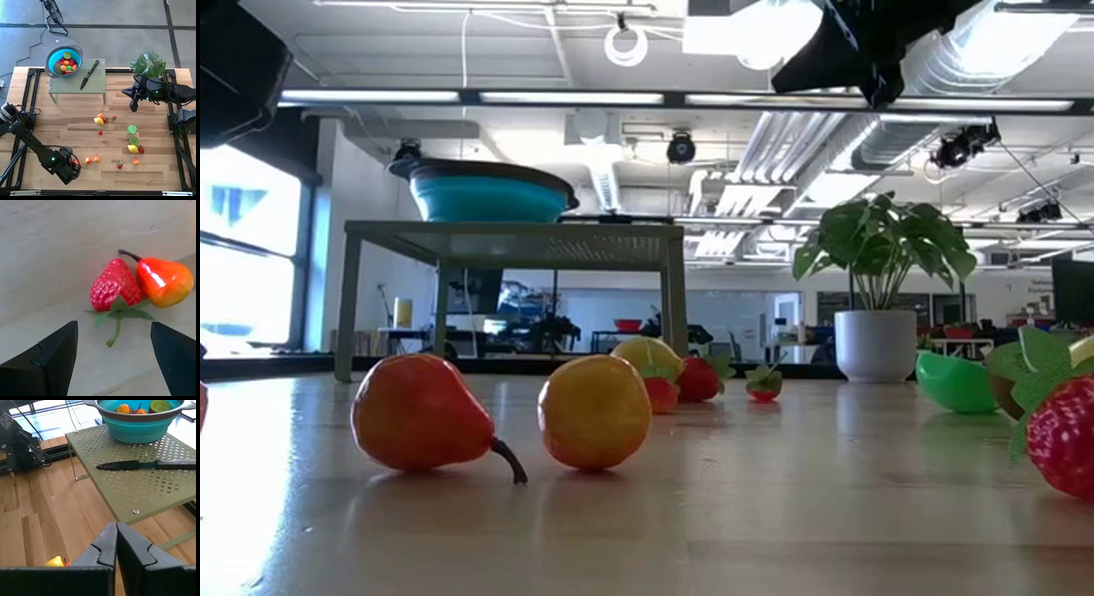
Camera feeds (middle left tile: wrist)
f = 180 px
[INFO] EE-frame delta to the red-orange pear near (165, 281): 3.0 centimeters right / 3.0 centimeters up / 0.4 centimeters forward.
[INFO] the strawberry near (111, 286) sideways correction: 0.2 centimeters left.
